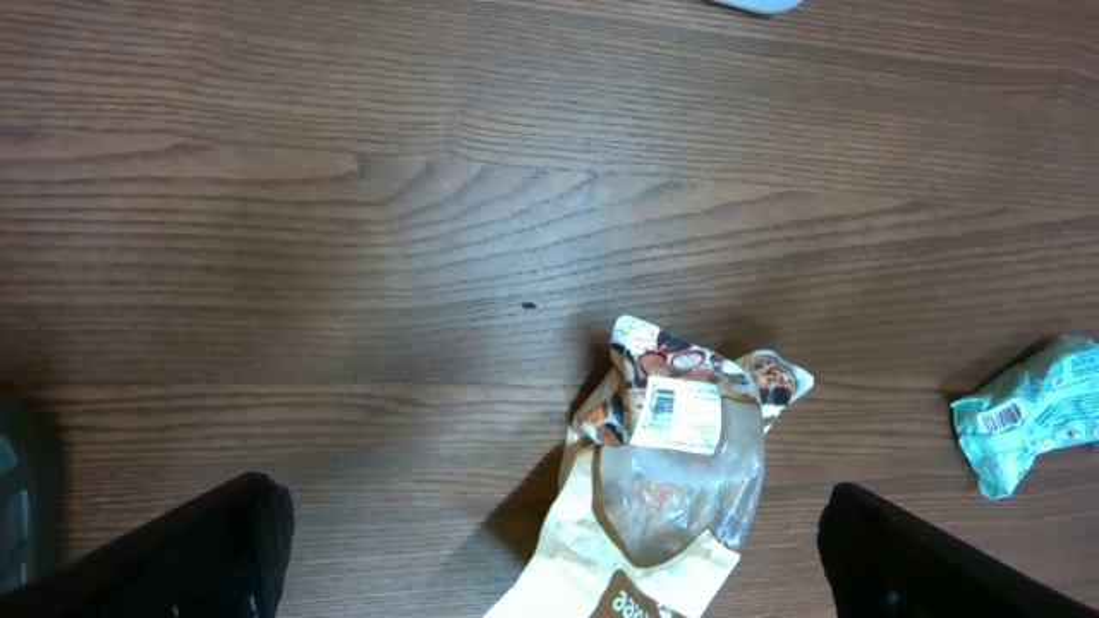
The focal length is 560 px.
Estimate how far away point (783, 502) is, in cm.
36.7
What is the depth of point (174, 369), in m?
0.281
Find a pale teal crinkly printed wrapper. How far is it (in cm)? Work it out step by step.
Position in the image: (1027, 418)
Edges: (1010, 370), (1057, 447)
Size in the image = sqrt((1057 - 1010)^2 + (447 - 370)^2) = 90 px
True size ≈ 6.2 cm
Depth = focal length * true size / size in the image = 560 * 6.2 / 90 = 38.6 cm
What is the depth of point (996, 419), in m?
0.376
